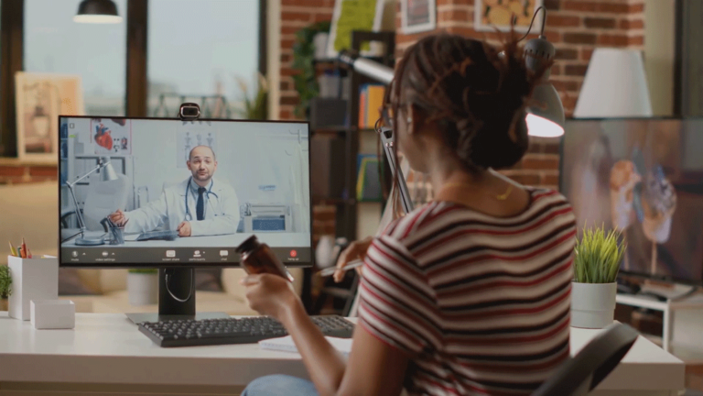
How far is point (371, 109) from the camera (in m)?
4.352
